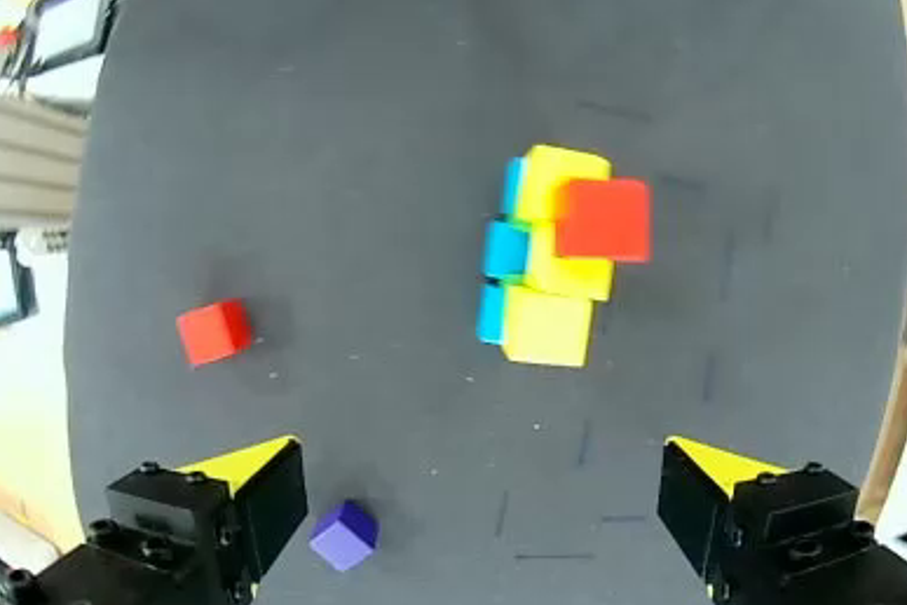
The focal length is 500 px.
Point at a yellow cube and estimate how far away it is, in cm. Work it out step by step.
Location: (544, 324)
Endpoints: (506, 323), (590, 331)
Apparent size = √((590 - 506)² + (331 - 323)²) = 84 px
True size ≈ 3.6 cm
Distance = focal length · true size / apparent size = 500 · 3.6 / 84 = 21.4 cm
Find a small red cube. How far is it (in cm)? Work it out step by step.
Location: (603, 212)
Endpoints: (600, 257), (604, 180)
Apparent size = √((604 - 600)² + (257 - 180)²) = 77 px
True size ≈ 2.8 cm
Distance = focal length · true size / apparent size = 500 · 2.8 / 77 = 18.2 cm
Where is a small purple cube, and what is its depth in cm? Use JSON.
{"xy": [348, 533], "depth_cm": 25.9}
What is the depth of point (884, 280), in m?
0.329
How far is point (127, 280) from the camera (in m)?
0.266
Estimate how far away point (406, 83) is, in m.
0.282
